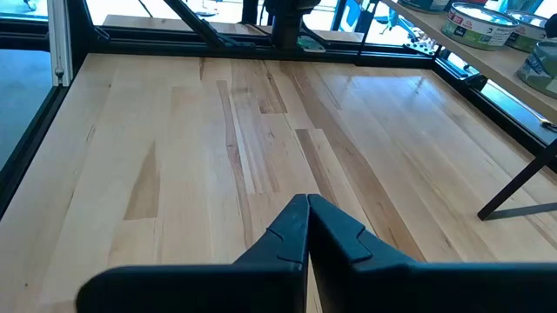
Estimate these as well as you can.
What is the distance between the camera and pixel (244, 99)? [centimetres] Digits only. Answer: 46.3
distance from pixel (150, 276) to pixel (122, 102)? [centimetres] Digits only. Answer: 44.5
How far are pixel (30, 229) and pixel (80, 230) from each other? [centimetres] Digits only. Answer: 4.2
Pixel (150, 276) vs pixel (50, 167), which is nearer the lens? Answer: pixel (150, 276)
